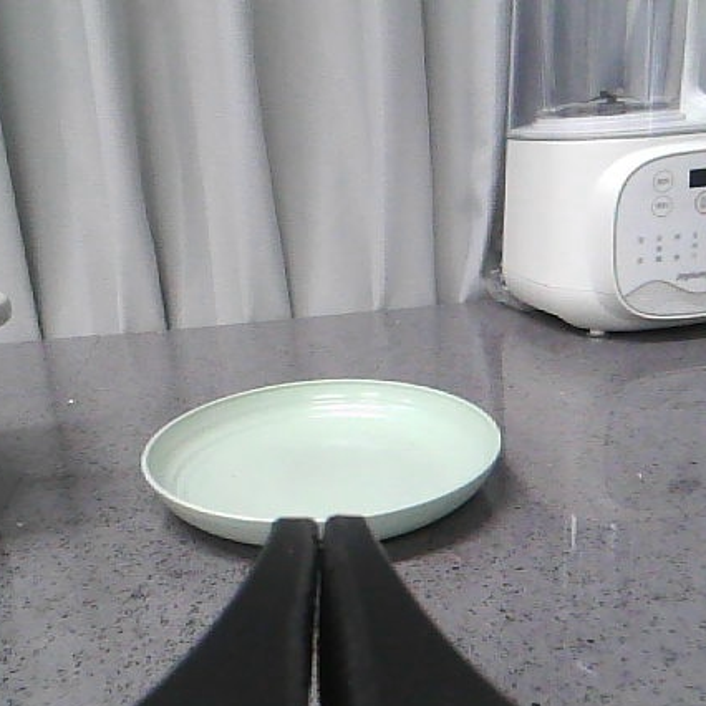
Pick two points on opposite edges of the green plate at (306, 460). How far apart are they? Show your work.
Real span ~ 19.1 cm
Opposite edges: (143, 467), (497, 453)
Span in the image = sqrt((497 - 143)**2 + (467 - 453)**2) = 354 px
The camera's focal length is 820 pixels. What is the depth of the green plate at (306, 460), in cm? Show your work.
Depth = focal length * real span / span in the image = 820 * 19.1 / 354 = 44.2 cm
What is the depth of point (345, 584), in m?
0.10
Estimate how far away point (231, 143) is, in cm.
80.0
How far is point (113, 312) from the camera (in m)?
0.84
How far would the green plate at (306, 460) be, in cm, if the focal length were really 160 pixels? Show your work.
Depth = focal length * real span / span in the image = 160 * 19.1 / 354 = 8.6 cm
